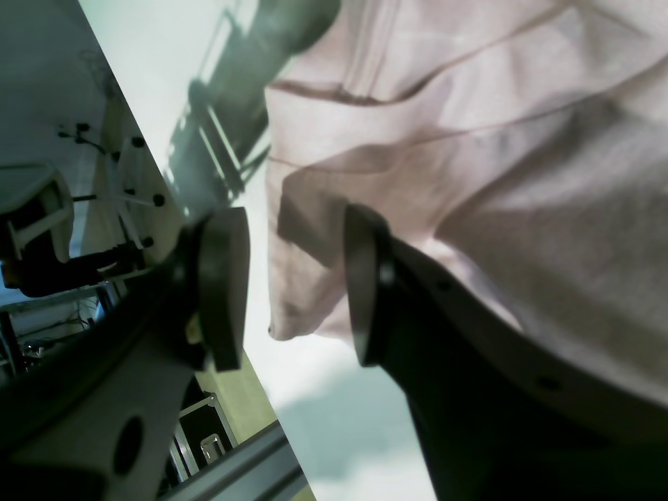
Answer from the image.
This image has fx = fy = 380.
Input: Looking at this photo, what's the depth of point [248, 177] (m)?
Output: It's roughly 0.230 m from the lens.
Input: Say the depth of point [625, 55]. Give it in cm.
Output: It's about 11.4 cm away.
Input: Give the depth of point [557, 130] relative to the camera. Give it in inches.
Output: Roughly 5.0 in from the viewpoint.
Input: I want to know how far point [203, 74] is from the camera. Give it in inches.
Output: It's 9.6 in away.
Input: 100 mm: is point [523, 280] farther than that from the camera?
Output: yep
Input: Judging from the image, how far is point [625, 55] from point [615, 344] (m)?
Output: Best guess: 0.084 m.
